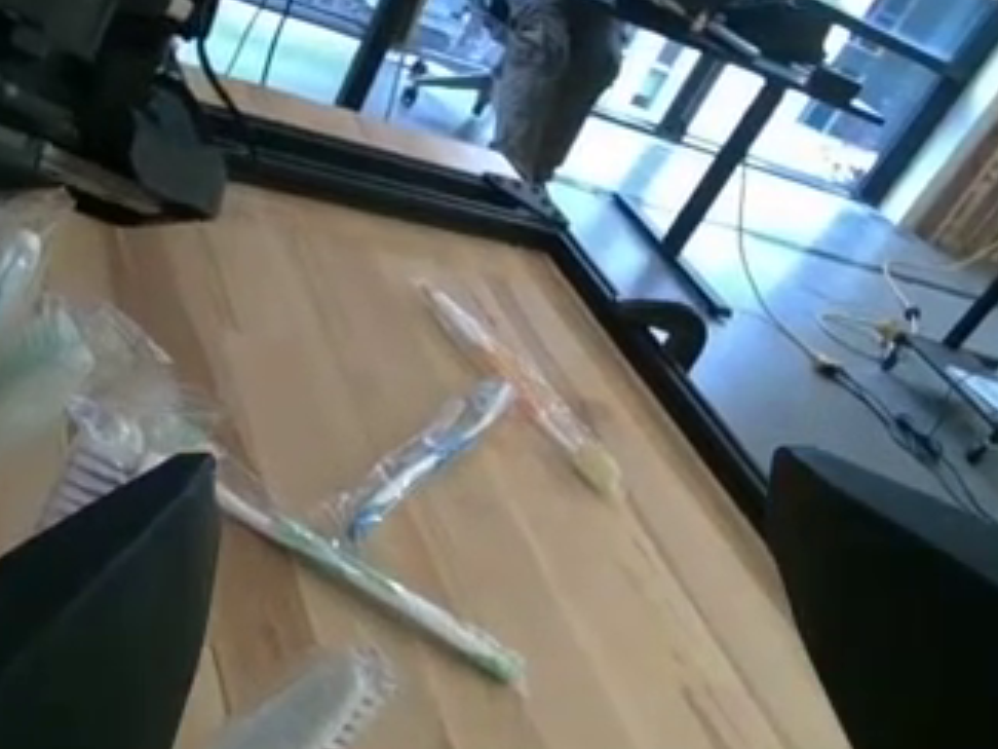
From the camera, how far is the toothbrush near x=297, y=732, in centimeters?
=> 17.7 centimeters
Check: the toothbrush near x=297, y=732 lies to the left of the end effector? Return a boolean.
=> True
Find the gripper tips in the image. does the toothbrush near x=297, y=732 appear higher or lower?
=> Lower
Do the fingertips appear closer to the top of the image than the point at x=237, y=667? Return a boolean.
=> True
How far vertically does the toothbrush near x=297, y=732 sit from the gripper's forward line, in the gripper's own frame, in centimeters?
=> 7.6 centimeters down
